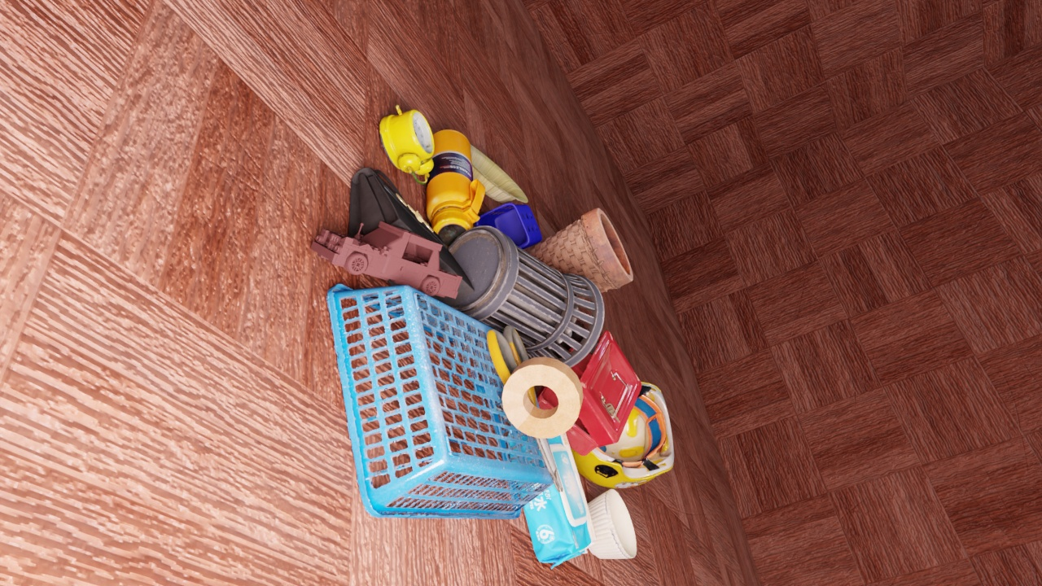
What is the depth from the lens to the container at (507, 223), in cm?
138.6
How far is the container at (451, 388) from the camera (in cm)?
90.3
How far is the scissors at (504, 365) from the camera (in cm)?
96.1
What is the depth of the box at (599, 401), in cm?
119.6
